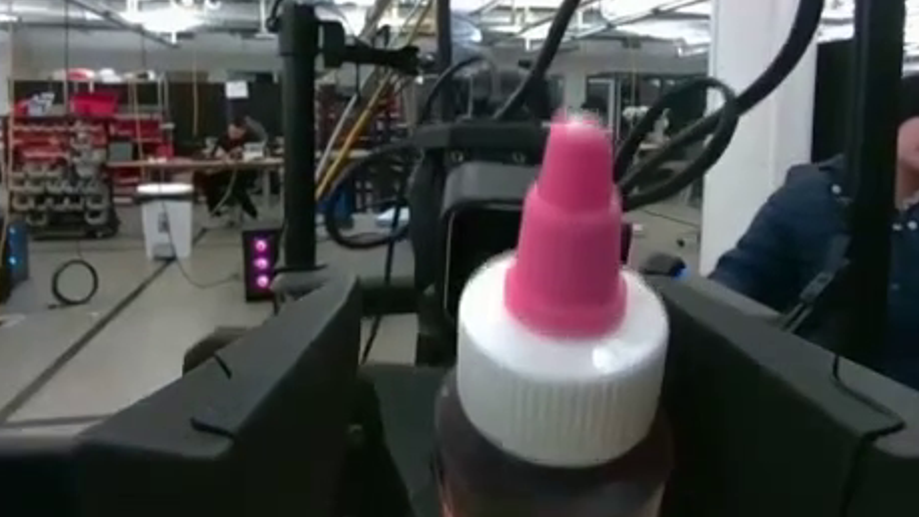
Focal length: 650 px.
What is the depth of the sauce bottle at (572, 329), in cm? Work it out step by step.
True size ≈ 2.6 cm
Opposite edges: (459, 329), (667, 329)
Size in the image = 667 − 459 = 208 px
Depth = focal length × true size ÷ size in the image = 650 × 2.6 ÷ 208 = 8.1 cm
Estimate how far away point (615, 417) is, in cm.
7.6
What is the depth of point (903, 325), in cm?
110.1
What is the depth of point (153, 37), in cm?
540.6
